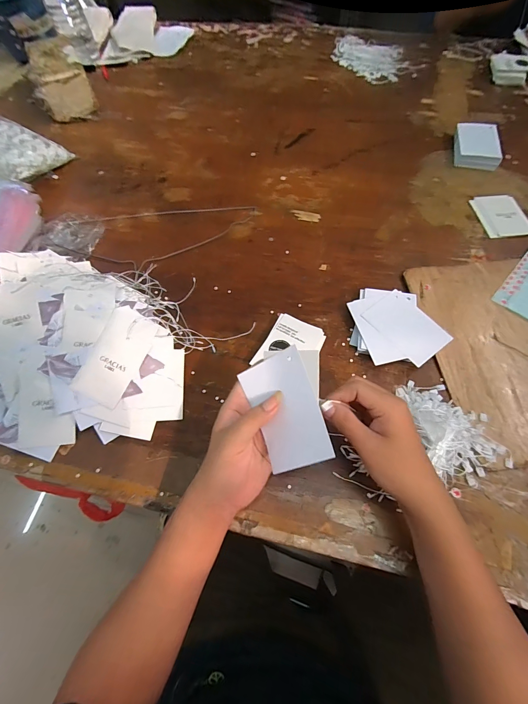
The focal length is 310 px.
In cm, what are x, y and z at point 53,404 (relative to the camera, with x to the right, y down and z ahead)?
(-25.3, 6.2, 37.2)

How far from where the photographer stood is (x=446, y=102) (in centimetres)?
67.3

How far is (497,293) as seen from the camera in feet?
1.472

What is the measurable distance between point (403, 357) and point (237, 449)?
0.246 meters

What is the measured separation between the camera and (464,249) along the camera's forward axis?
0.494 meters

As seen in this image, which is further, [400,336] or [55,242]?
[55,242]

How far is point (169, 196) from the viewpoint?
581mm

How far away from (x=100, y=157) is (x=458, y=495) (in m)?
0.834

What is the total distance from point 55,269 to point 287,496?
1.448 ft

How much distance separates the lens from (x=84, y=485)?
0.350 meters

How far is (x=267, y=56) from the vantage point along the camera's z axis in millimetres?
777

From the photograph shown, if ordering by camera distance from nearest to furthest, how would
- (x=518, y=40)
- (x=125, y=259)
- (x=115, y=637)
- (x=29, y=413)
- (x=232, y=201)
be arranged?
(x=115, y=637) < (x=29, y=413) < (x=125, y=259) < (x=232, y=201) < (x=518, y=40)

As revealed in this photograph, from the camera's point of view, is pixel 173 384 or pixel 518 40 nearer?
pixel 173 384

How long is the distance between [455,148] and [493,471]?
0.585 metres

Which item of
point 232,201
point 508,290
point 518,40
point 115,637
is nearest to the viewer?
point 115,637

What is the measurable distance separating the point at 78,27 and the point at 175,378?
91.3 cm

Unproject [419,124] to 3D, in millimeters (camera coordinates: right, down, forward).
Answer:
(316, -464, 633)

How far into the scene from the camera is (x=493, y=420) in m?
0.363

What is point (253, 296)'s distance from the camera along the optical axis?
1.545 ft

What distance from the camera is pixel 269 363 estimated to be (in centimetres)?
29.6

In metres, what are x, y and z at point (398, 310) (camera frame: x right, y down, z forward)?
(0.182, -0.056, 0.422)

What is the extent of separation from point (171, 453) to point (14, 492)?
1033mm

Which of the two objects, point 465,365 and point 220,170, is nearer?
point 465,365
